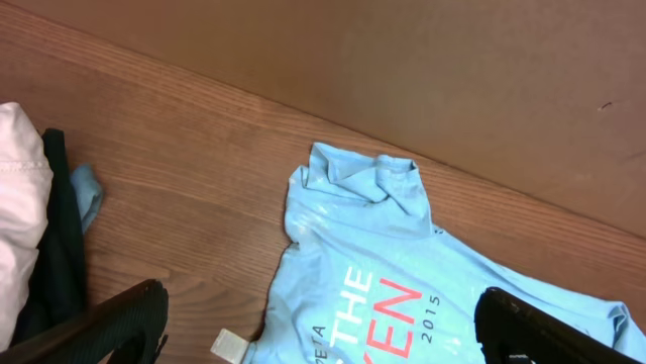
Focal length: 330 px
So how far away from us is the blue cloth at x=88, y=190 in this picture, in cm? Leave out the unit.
34
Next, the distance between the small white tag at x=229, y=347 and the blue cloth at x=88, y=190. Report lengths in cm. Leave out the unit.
22
